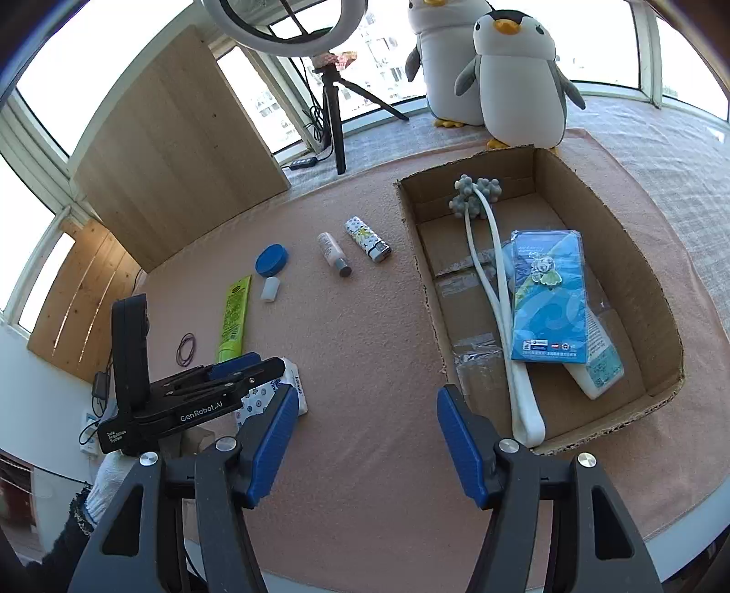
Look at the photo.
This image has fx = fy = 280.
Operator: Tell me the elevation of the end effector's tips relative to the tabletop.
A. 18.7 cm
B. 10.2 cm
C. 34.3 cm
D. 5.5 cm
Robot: B. 10.2 cm
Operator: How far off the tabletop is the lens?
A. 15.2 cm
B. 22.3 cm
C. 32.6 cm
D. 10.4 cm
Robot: B. 22.3 cm
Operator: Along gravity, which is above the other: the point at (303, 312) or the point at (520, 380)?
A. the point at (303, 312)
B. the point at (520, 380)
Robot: B. the point at (520, 380)
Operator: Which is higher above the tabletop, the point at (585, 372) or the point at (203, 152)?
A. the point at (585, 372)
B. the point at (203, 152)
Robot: B. the point at (203, 152)
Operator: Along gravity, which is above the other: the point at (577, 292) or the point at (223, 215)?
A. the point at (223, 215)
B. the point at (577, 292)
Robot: B. the point at (577, 292)
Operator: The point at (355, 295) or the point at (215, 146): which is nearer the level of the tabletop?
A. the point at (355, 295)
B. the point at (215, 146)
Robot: A. the point at (355, 295)
